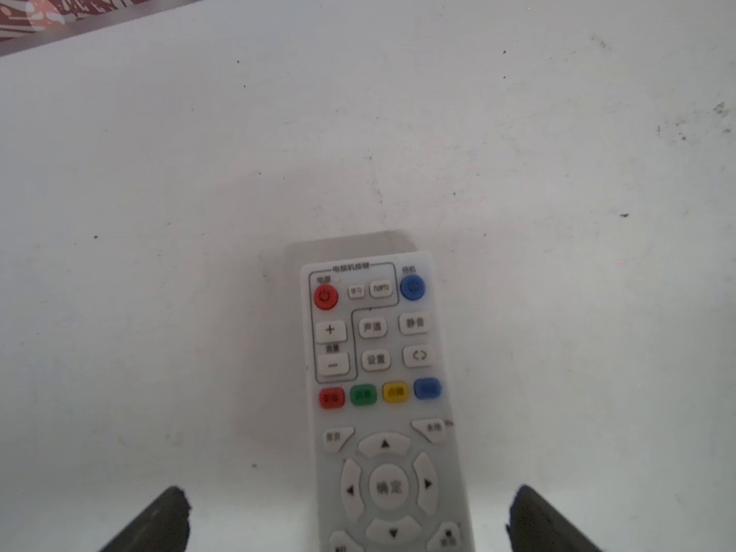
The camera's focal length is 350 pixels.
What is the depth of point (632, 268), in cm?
13.5
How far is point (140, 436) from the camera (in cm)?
13.6
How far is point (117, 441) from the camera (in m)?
0.14
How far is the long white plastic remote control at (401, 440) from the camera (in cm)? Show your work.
Physical size ≈ 4.6 cm
Edges: (314, 450), (455, 435)
Size in pixels = √((455 − 314)² + (450 − 435)²) = 142 px
Distance from the camera = focal length × physical size ÷ size in pixels = 350 × 4.6 ÷ 142 = 11.3 cm
